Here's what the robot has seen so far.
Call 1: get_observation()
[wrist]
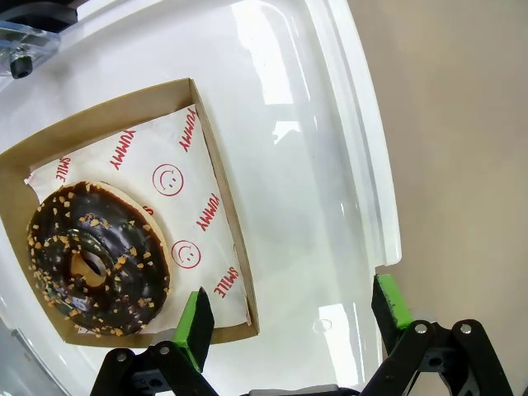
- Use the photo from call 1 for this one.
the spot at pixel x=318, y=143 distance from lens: 0.150 m
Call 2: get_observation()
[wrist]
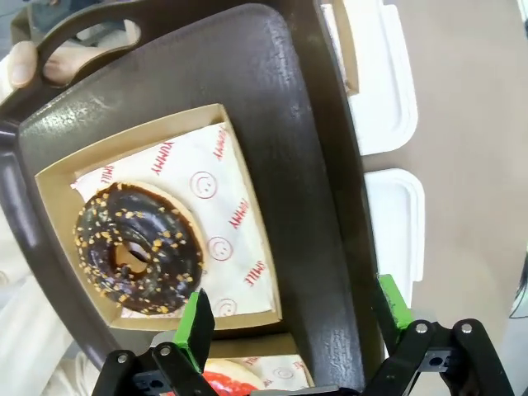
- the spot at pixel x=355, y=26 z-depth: 0.311 m
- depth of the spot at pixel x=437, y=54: 0.315 m
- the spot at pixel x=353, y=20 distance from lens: 0.309 m
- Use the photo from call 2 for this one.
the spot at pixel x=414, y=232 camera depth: 0.382 m
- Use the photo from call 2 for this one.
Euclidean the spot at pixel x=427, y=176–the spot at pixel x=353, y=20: 0.232 m
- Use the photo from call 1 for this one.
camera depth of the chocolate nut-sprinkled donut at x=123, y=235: 0.138 m
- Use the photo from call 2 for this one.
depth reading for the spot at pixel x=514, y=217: 0.375 m
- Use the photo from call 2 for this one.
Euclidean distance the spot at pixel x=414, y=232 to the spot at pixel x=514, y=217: 0.211 m
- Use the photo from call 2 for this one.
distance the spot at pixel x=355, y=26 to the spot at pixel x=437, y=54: 0.119 m
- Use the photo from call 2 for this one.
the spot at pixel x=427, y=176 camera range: 0.375 m
